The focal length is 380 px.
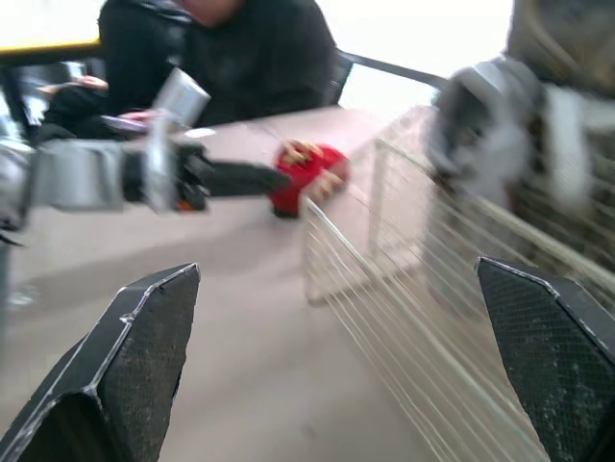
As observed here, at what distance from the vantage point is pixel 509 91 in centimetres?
19.7

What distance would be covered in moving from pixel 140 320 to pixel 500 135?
0.642 ft

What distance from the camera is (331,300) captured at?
0.346m

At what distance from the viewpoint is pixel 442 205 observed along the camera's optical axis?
248 millimetres

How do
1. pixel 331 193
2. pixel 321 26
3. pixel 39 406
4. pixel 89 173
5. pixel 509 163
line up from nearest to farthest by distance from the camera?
pixel 39 406, pixel 509 163, pixel 89 173, pixel 331 193, pixel 321 26

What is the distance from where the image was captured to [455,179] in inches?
8.69

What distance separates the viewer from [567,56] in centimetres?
21.2

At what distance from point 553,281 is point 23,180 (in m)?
0.372

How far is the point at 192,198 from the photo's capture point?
0.335 m

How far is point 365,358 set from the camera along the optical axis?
0.295 meters

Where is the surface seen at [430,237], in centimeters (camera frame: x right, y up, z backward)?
(8.9, -0.3, -27.3)

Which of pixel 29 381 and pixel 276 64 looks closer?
pixel 29 381

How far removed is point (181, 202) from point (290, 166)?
0.460ft

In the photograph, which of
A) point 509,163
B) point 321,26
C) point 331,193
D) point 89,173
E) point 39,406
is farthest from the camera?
point 321,26

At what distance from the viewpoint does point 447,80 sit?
0.213 metres

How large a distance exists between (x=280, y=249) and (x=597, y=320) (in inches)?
13.79

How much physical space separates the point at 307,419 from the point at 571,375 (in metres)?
0.219

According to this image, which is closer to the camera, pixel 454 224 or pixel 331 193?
pixel 454 224

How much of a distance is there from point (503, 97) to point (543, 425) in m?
0.176

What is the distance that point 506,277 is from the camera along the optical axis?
0.087 m

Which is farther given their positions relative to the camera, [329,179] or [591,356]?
[329,179]

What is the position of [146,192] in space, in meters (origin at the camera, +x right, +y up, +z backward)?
(-0.137, 0.036, -0.324)

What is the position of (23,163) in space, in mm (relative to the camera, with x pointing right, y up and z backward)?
(-234, 58, -311)
